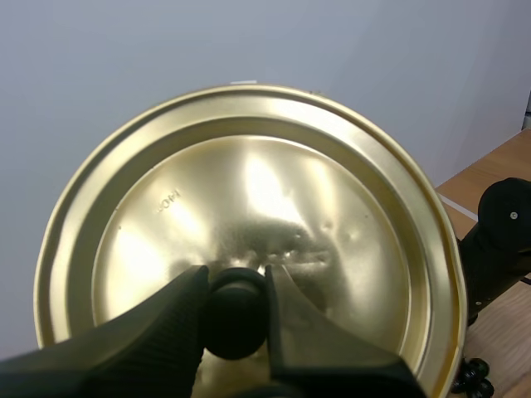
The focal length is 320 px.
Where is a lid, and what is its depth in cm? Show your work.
Pixel: (253, 176)
Edges: (58, 202), (457, 254)
Span in pixels = √((457 - 58)² + (254 - 202)²) = 402 px
Physical span ≈ 16.2 cm
Depth = focal length × physical span / span in pixels = 320 × 16.2 / 402 = 12.9 cm
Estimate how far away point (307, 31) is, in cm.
36.1
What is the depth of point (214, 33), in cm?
31.6
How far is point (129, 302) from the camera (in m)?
0.141
